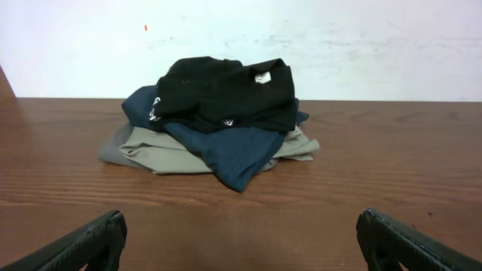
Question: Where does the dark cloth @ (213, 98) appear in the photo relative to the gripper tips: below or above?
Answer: above

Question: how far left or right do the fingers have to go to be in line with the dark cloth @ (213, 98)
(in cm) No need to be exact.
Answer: 4 cm to the left

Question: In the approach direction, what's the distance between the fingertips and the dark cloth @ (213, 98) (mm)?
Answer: approx. 275 mm

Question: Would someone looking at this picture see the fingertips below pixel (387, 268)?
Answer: no

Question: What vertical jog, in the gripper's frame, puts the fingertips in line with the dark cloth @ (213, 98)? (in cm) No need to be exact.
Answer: 4 cm down

